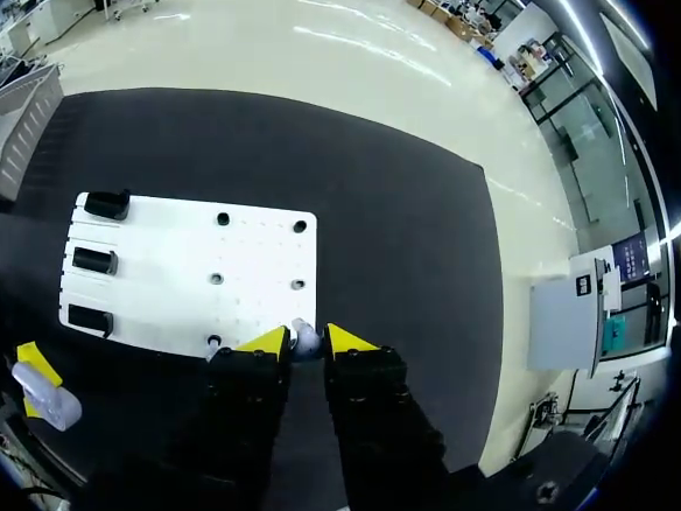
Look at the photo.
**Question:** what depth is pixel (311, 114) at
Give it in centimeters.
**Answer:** Around 30.6 centimeters.

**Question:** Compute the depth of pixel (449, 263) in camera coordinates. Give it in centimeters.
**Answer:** Around 34.3 centimeters.

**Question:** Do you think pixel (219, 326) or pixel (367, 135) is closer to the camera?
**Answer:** Pixel (219, 326).

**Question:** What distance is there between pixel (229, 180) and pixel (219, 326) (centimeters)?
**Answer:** Around 15.6 centimeters.

